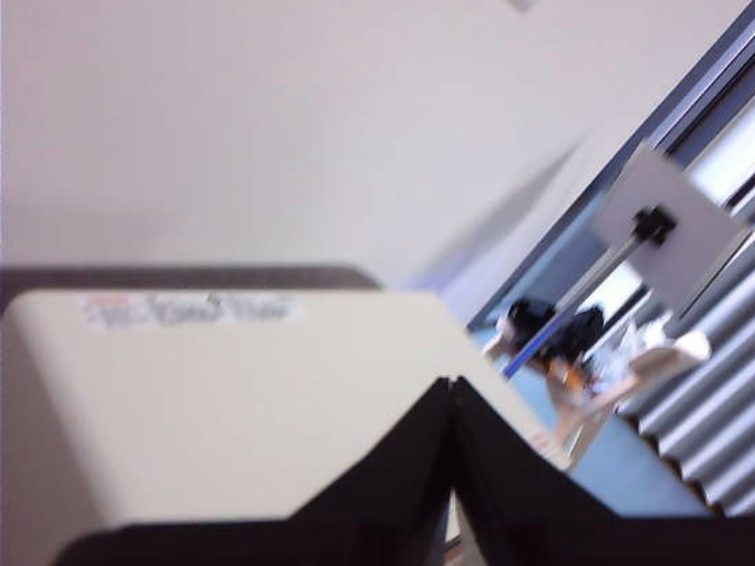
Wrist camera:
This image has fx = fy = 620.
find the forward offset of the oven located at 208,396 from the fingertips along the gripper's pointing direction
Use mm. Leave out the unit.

201

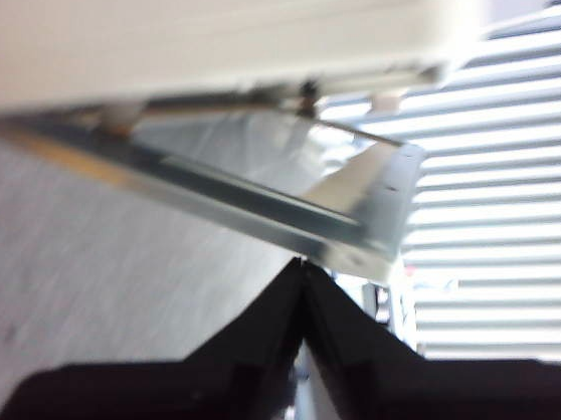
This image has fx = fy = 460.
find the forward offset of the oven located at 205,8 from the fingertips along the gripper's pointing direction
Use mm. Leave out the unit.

12

